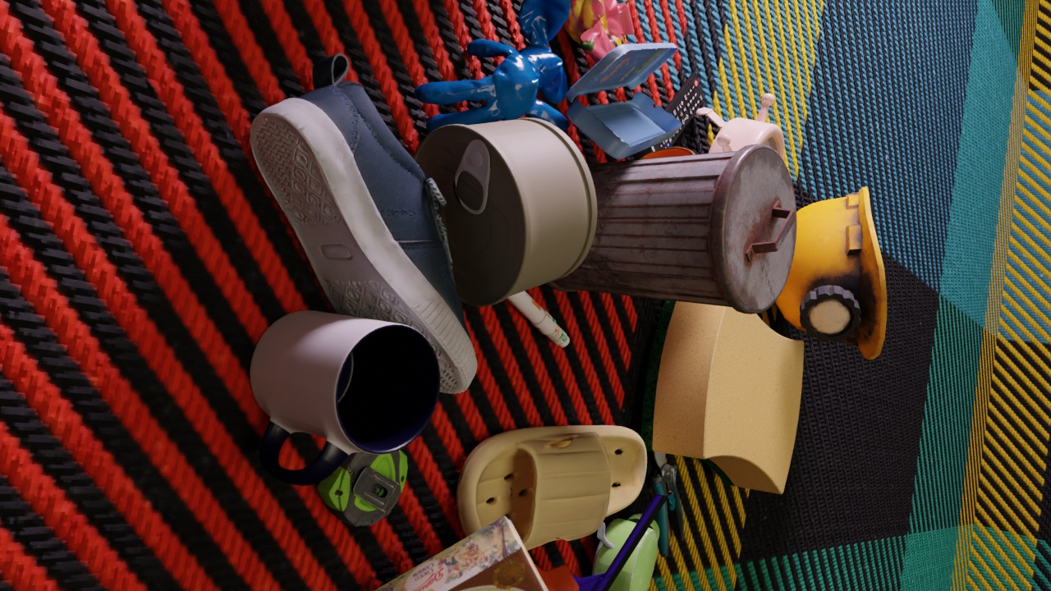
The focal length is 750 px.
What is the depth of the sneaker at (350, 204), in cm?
51.0
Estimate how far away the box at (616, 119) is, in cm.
66.7
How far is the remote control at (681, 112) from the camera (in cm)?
81.4
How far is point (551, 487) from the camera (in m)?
0.653
